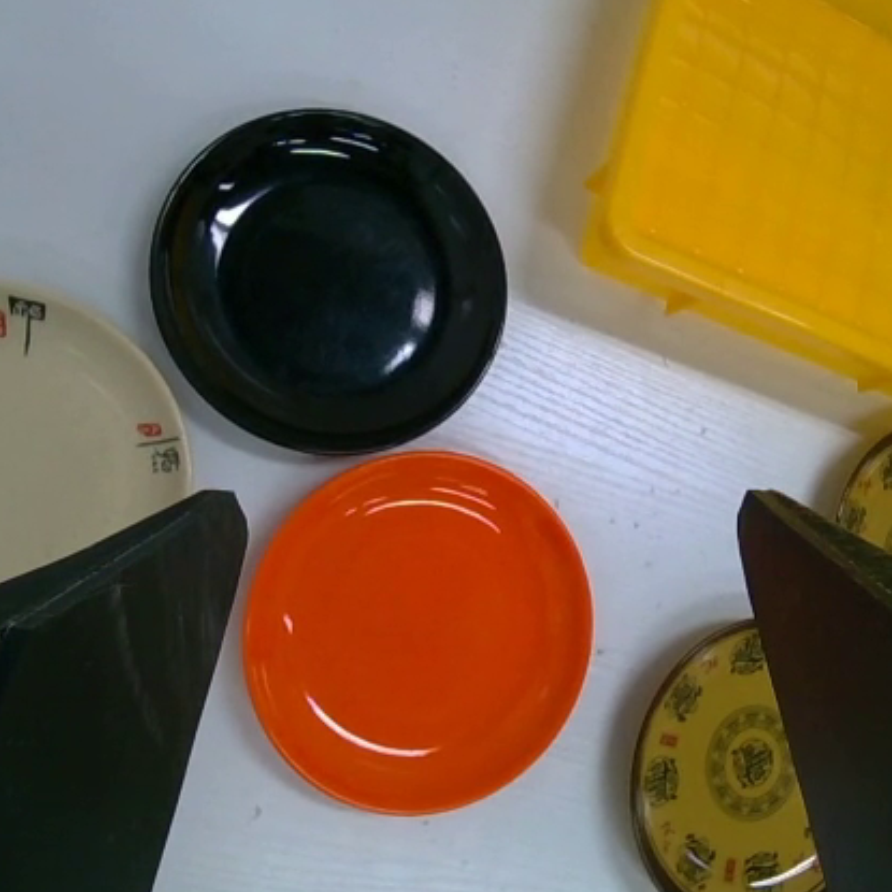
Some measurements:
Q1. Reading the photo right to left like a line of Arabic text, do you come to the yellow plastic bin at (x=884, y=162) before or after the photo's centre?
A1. Before

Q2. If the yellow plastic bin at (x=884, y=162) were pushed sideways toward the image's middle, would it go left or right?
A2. Left

